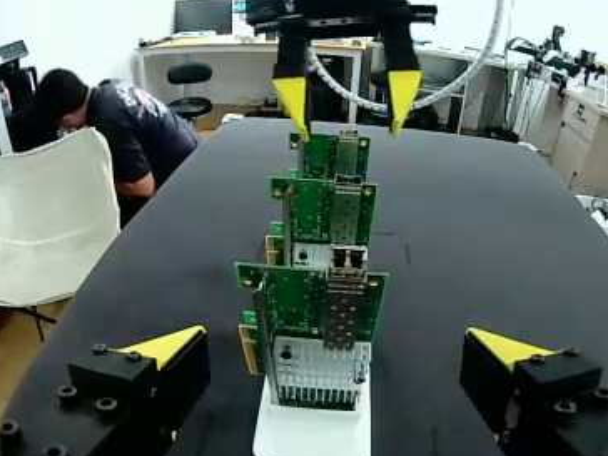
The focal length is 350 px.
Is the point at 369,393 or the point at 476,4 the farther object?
the point at 476,4

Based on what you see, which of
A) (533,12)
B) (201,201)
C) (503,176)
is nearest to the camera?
(201,201)

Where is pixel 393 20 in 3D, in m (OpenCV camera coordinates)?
(0.062, -0.149, 0.216)

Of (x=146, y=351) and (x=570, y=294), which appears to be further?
(x=570, y=294)

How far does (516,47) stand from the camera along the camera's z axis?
184.3 centimetres

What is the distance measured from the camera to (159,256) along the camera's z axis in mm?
375

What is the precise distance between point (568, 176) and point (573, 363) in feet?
7.011

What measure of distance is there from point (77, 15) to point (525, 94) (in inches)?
125.92

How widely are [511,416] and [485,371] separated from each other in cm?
1.8

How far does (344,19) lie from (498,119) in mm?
2796

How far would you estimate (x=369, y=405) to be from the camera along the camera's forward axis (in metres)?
0.239

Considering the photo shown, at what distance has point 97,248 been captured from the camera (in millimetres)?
985

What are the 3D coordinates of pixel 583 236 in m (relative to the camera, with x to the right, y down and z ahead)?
(0.409, 0.020, 0.399)

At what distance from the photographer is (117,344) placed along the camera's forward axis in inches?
10.80

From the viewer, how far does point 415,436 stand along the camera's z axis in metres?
0.216

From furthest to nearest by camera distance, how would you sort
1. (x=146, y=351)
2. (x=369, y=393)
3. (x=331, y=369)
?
(x=369, y=393), (x=331, y=369), (x=146, y=351)

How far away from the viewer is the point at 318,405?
0.655 ft

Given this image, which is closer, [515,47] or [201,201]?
[201,201]

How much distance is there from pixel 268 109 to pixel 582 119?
239.2 centimetres

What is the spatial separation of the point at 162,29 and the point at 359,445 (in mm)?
3285

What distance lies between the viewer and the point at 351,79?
2.194 m

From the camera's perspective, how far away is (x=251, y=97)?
2924mm

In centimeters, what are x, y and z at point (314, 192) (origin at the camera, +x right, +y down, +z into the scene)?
(0.6, -2.1, 21.0)
